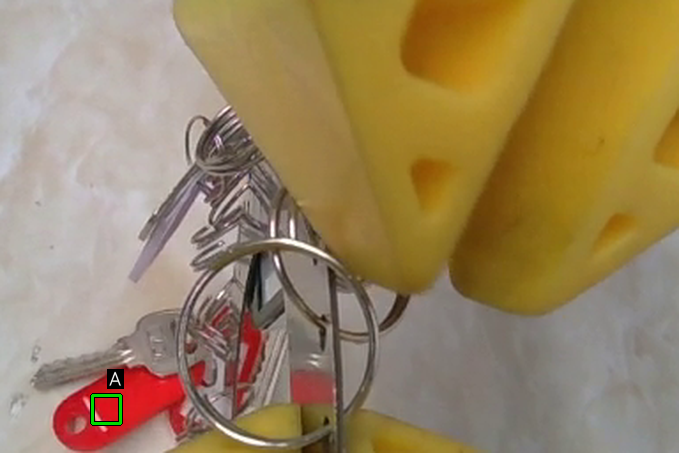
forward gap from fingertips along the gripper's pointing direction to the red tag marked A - 9 centimetres
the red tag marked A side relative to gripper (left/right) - left
